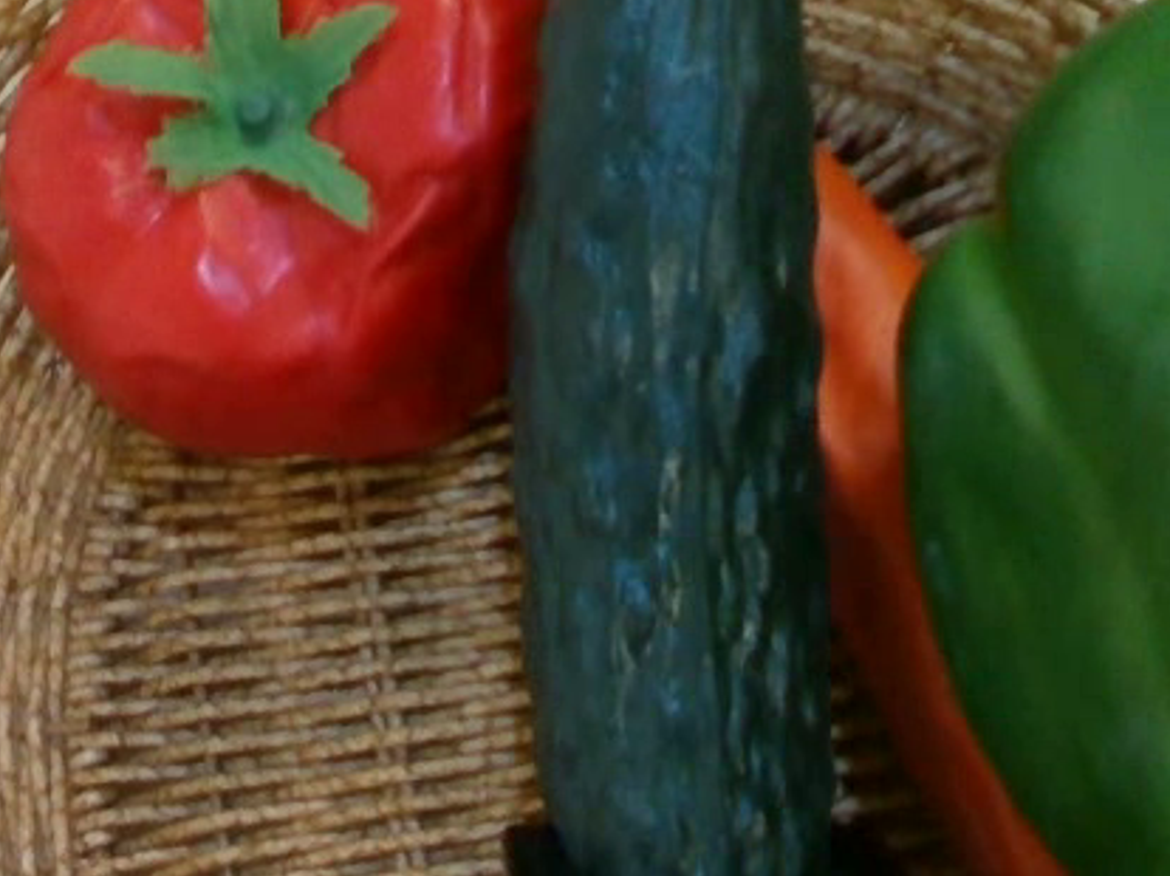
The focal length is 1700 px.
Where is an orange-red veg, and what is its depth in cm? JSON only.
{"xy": [900, 628], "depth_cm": 19.4}
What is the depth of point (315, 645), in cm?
25.5
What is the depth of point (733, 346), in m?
0.158
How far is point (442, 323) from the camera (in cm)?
21.6
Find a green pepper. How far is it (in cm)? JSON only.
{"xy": [1114, 428], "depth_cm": 15.3}
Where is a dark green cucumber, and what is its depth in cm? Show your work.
Position in the image: (679, 515)
Edge pixels: (529, 584), (822, 557)
Span in the image = sqrt((822 - 529)^2 + (584 - 557)^2) = 294 px
True span ≈ 2.8 cm
Depth = focal length * true span / span in the image = 1700 * 2.8 / 294 = 16.2 cm
